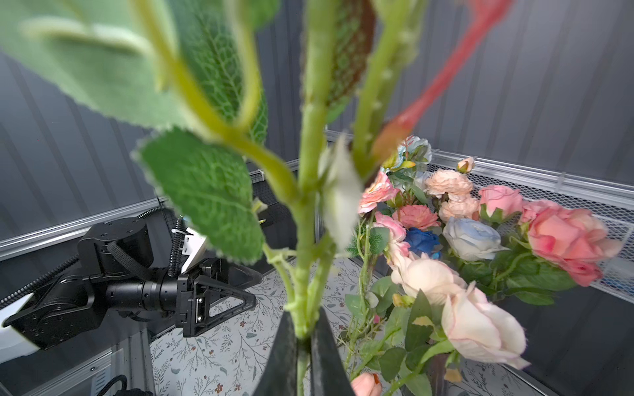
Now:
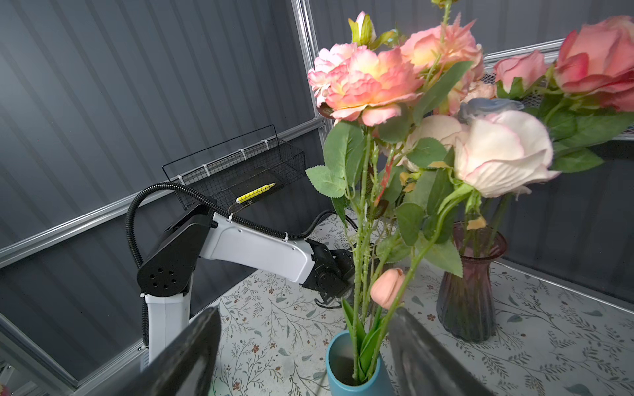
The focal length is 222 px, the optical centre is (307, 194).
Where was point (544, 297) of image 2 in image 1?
[491, 378]
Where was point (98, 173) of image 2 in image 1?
[81, 184]
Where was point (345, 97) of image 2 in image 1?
moved
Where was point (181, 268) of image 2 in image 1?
moved
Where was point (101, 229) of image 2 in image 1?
[73, 242]
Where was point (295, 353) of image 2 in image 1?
out of view
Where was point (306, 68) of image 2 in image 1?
hidden
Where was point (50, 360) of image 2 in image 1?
out of view
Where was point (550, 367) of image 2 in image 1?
out of view
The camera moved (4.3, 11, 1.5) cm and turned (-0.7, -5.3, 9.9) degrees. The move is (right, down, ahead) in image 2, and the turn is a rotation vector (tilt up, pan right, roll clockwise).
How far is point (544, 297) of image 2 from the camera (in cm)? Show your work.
In image 1: (491, 378)
Lens distortion: small, but non-square pixels can throw off triangulation
Depth: about 48.4 cm
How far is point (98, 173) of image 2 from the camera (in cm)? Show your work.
In image 1: (81, 184)
Lens distortion: small
With the camera's turn undone = (81, 184) rotated by (0.7, 5.3, -9.9) degrees = (121, 216)
Parallax in y = 216 - 173 = 43 px
Pixels from centre = 216 - 194 = 22 px
Depth = (focal length * move down - pixels from centre * move ahead) / parallax = (222 * 11 - 22 * 1.5) / 43 = (2442 - 33) / 43 = 2409 / 43 = 56.0 cm
